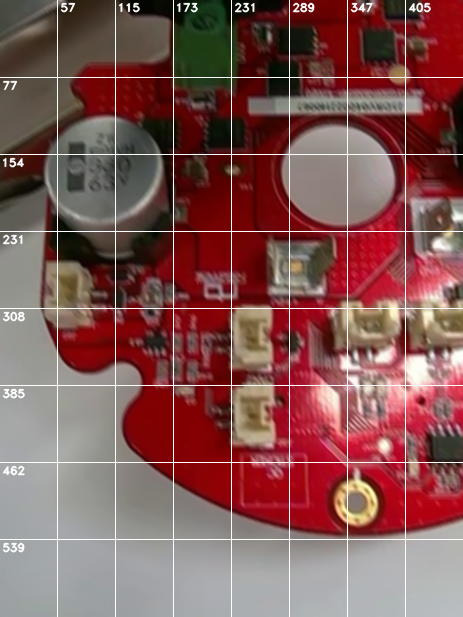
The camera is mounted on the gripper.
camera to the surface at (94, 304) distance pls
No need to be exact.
It's 10 cm away.
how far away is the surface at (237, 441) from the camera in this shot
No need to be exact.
That's 9 cm.
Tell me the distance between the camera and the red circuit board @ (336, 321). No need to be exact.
Close to 10 cm.
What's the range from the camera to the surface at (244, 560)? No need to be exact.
I'd estimate 11 cm.
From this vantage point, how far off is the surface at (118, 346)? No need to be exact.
That's 10 cm.
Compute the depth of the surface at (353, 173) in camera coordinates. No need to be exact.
Roughly 11 cm from the viewpoint.
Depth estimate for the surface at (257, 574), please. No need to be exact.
Around 11 cm.
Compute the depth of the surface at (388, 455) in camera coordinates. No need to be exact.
10 cm, roughly.
